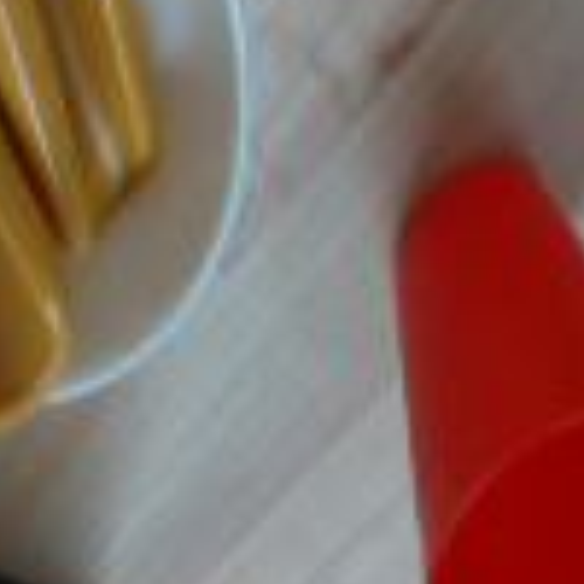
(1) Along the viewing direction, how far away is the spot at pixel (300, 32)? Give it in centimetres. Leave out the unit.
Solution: 18.8
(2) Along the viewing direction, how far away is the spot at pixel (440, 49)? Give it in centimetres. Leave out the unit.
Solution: 19.3
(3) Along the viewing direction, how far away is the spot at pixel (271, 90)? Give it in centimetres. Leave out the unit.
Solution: 19.5
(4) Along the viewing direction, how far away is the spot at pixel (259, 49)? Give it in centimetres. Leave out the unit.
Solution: 18.9
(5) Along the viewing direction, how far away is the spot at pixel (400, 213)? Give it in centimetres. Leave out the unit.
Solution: 21.8
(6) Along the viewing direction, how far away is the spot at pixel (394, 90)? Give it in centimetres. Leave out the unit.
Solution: 19.8
